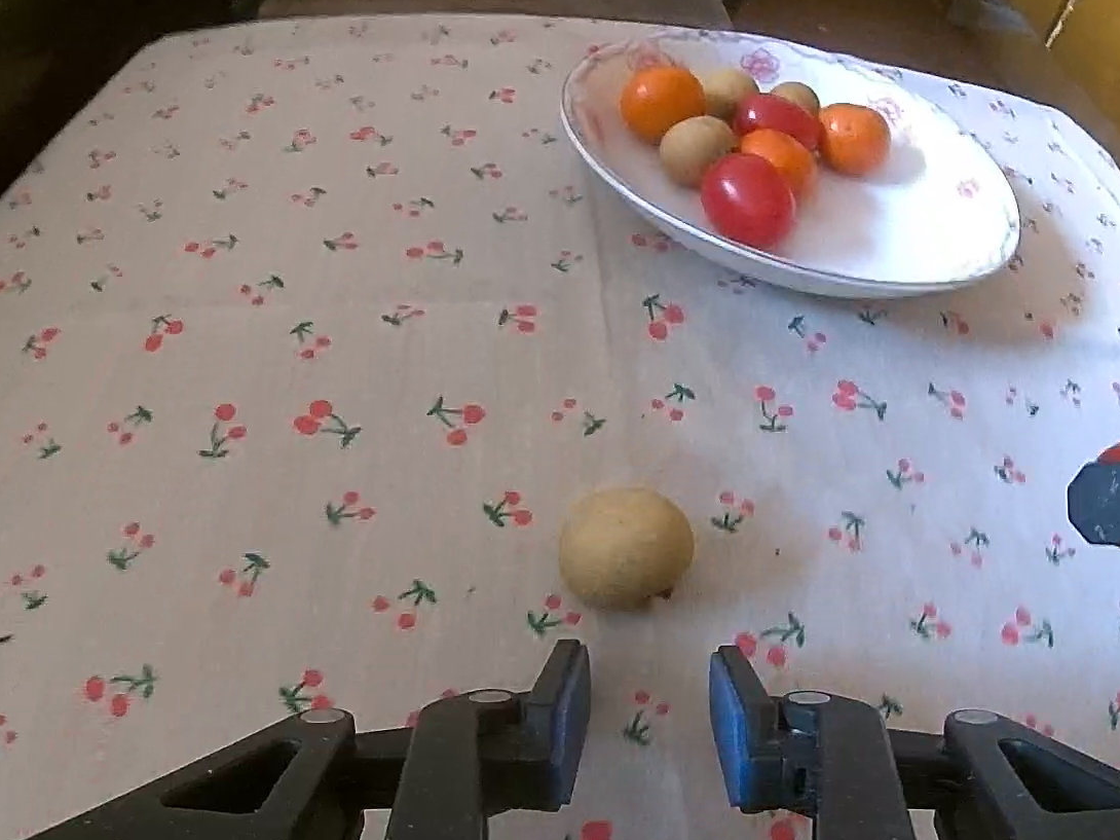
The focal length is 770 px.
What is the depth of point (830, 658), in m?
0.189
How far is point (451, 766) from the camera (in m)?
0.083
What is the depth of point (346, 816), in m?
0.084
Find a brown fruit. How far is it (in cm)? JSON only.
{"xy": [627, 548], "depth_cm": 17.0}
